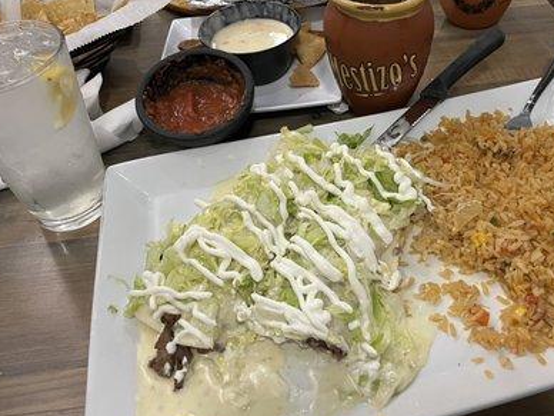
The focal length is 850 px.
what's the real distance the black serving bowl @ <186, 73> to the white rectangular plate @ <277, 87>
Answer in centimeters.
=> ~8.4 cm.
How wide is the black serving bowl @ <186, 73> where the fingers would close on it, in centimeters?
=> ~9.5 cm.
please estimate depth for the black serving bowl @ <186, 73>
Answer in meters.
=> ~0.699 m.
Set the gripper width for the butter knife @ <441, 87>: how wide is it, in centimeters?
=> ~1.7 cm.
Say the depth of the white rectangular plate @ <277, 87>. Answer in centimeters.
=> ~74.0 cm.
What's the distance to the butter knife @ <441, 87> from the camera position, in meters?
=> ~0.695 m.
